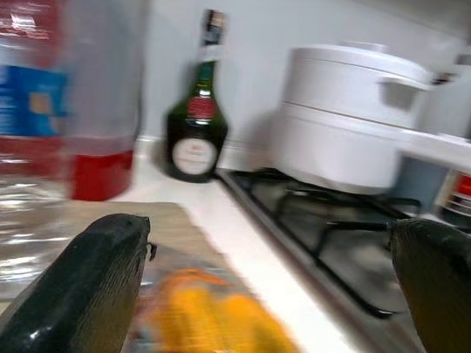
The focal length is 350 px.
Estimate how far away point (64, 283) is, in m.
0.061
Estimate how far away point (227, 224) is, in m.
0.418
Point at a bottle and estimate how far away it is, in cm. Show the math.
Position in the image: (195, 123)
Edge pixels: (194, 181), (202, 38)
Apparent size = sqrt((202 - 194)**2 + (181 - 38)**2) = 143 px
Physical size ~ 20.8 cm
Distance = focal length * physical size / apparent size = 350 * 20.8 / 143 = 50.9 cm
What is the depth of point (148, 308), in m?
0.160
